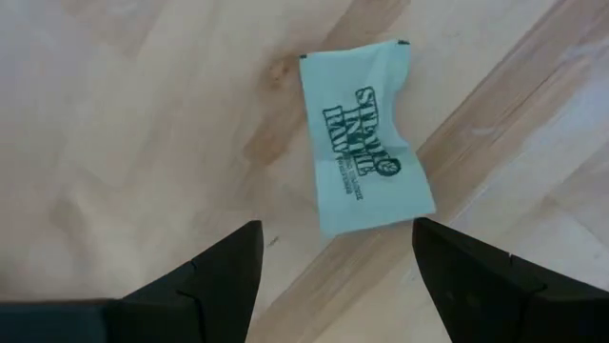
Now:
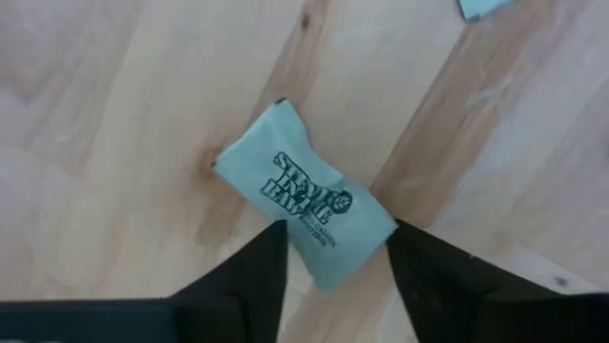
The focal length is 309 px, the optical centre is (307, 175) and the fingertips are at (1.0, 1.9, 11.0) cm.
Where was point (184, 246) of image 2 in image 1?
[230, 154]
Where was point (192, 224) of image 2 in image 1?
[246, 131]
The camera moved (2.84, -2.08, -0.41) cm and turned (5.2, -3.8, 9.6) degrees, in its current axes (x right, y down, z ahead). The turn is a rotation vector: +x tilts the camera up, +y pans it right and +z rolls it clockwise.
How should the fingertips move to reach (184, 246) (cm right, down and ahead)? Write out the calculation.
Same point in image 1: (230, 154)
Lens distortion: small
With the camera's turn undone = (230, 154) rotated by (-5.2, 3.8, -9.6) degrees = (251, 193)
Parallax in x = 251 - 184 = 67 px
Pixels from centre = 251 - 307 = -56 px
Depth = (focal length * move right - pixels from centre * move ahead) / parallax = (309 * 2.84 - (-56) * (-0.41)) / 67 = (877.56 - 22.96) / 67 = 854.6 / 67 = 12.8 cm
Right of the camera = (x - centre x) * depth / focal length = (184 - 307) * 12.8 / 309 = -5.1 cm
Down from the camera = (y - centre y) * depth / focal length = (246 - 175) * 12.8 / 309 = 2.9 cm
Offset = (right, down, depth) - fingertips = (-5.1, 2.9, 12.8) - (1.0, 1.9, 11.0) = (-6.1, 1.0, 1.8) cm
Would closing now pinch that exact spot? no
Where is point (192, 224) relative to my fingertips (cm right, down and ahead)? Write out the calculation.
Same point in image 1: (246, 131)
Lens distortion: small
With the camera's turn undone = (246, 131) rotated by (-5.2, 3.8, -9.6) degrees = (263, 168)
Parallax in x = 263 - 192 = 71 px
Pixels from centre = 263 - 307 = -44 px
Depth = (focal length * move right - pixels from centre * move ahead) / parallax = (309 * 2.84 - (-44) * (-0.41)) / 71 = (877.56 - 18.04) / 71 = 859.52 / 71 = 12.1 cm
Right of the camera = (x - centre x) * depth / focal length = (192 - 307) * 12.1 / 309 = -4.5 cm
Down from the camera = (y - centre y) * depth / focal length = (224 - 175) * 12.1 / 309 = 1.9 cm
Offset = (right, down, depth) - fingertips = (-4.5, 1.9, 12.1) - (1.0, 1.9, 11.0) = (-5.5, 0.0, 1.1) cm
Would closing now pinch that exact spot? no
